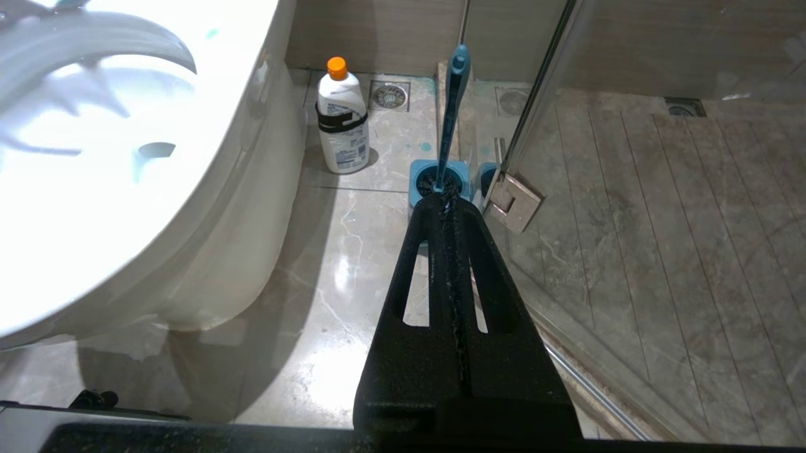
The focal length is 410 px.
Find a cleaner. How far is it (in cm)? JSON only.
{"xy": [340, 106], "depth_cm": 68.3}
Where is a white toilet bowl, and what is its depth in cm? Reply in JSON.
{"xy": [143, 227], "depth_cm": 35.0}
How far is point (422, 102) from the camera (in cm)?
94.3
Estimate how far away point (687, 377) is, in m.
0.63
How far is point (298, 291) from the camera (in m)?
0.73
